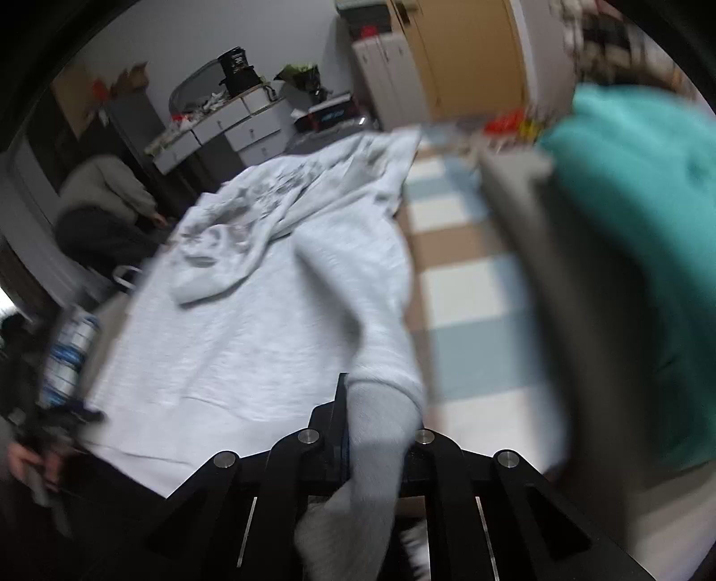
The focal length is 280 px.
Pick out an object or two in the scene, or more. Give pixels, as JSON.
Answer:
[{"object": "teal garment", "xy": [649, 268]}, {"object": "person", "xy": [108, 215]}]

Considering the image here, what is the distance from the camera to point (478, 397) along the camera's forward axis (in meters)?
0.160

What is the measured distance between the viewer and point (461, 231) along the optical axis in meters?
0.251

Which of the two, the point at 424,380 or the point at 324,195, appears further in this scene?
the point at 324,195

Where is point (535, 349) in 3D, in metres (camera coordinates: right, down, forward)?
(0.117, 0.029, 0.164)

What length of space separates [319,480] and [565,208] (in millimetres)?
240

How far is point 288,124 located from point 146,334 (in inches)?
57.65

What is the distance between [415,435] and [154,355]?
0.355m

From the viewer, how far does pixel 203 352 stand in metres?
0.252

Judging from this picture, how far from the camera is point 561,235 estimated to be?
15.6cm

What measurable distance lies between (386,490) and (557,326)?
164 mm

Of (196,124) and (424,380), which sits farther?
(196,124)

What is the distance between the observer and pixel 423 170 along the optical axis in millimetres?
343

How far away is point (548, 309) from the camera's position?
0.169 metres

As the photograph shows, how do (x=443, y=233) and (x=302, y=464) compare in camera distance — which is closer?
(x=302, y=464)

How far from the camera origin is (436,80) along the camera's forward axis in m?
1.300

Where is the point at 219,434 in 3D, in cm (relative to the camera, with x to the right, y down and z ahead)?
(-12.1, 10.4, 18.5)

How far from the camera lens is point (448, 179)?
12.33 inches
